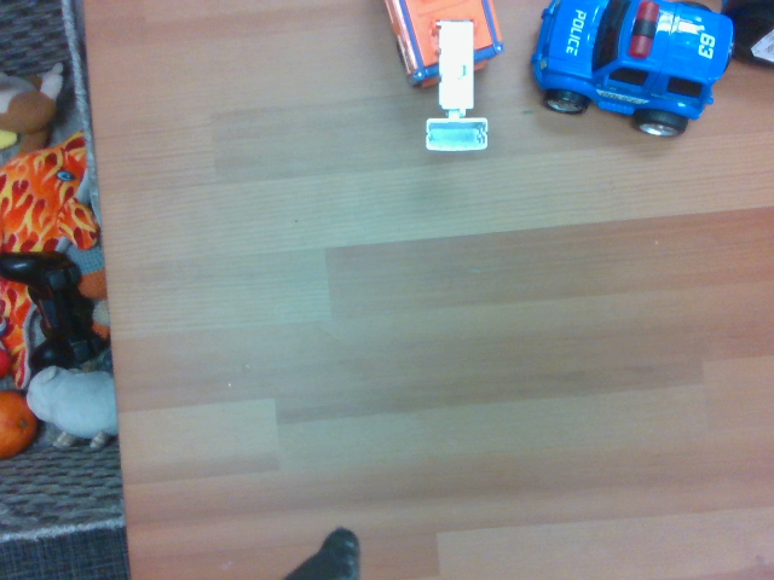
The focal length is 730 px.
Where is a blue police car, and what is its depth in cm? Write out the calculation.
Location: (646, 59)
Endpoints: (540, 36), (718, 79)
Size in pixels = sqrt((718 - 540)^2 + (79 - 36)^2) = 183 px
Physical size: about 9.7 cm
Distance from the camera = focal length * physical size / size in pixels = 730 * 9.7 / 183 = 38.7 cm
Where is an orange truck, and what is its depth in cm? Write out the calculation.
Location: (450, 39)
Endpoints: (410, 80), (491, 59)
Size in pixels = sqrt((491 - 410)^2 + (80 - 59)^2) = 84 px
Physical size: about 4.7 cm
Distance from the camera = focal length * physical size / size in pixels = 730 * 4.7 / 84 = 40.8 cm
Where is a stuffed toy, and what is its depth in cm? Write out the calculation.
Location: (28, 99)
Endpoints: (31, 77), (31, 151)
Size in pixels = 151 - 77 = 74 px
Physical size: about 9.9 cm
Distance from the camera = focal length * physical size / size in pixels = 730 * 9.9 / 74 = 97.7 cm
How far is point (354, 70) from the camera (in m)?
0.44
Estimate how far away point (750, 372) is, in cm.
43.1
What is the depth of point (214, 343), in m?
0.44
